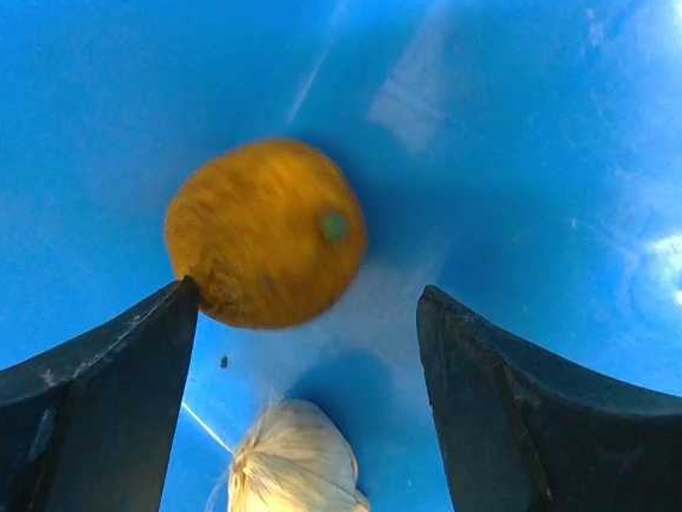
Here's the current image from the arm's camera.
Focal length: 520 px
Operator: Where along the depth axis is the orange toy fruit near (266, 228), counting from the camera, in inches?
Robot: 5.4
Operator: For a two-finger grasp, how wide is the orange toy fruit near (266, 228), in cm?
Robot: 5.2
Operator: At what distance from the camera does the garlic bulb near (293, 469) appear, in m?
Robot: 0.164
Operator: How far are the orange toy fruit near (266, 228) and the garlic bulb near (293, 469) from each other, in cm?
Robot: 8.1
